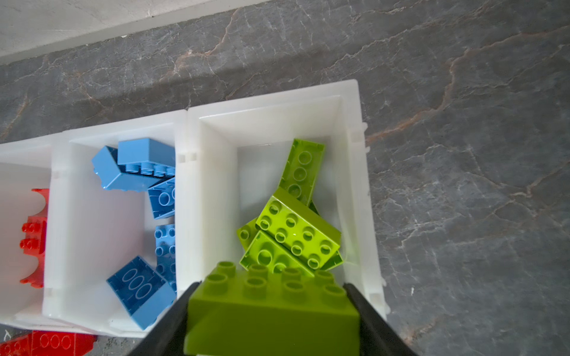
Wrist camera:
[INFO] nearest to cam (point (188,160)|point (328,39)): Point (188,160)
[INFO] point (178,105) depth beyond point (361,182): 114 millimeters
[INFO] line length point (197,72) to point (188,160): 151 millimeters
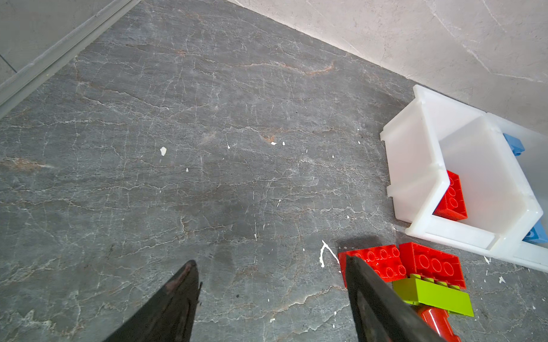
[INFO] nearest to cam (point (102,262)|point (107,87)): Point (102,262)
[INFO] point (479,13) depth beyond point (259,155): 91 millimeters
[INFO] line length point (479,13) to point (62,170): 648 millimeters
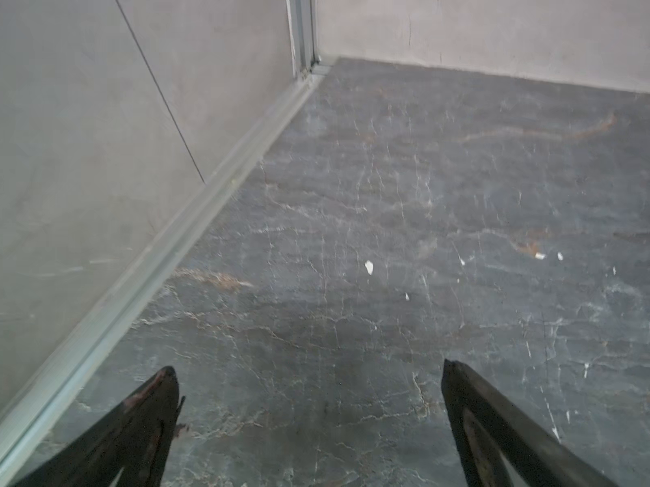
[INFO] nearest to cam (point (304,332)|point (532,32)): Point (304,332)
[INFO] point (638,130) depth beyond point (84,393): 114 millimeters
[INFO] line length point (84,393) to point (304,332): 146 millimeters
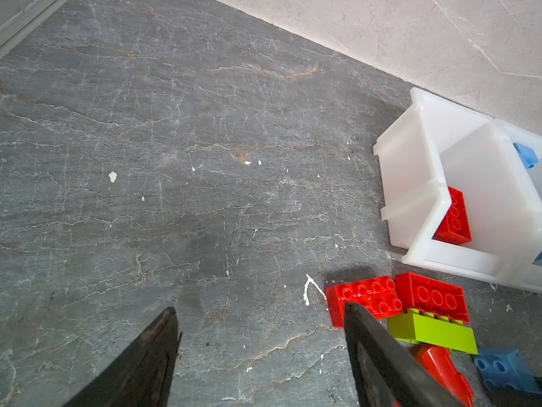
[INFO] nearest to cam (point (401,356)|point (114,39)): Point (401,356)
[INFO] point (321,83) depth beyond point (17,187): 167 millimeters
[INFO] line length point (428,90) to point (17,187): 639 millimeters
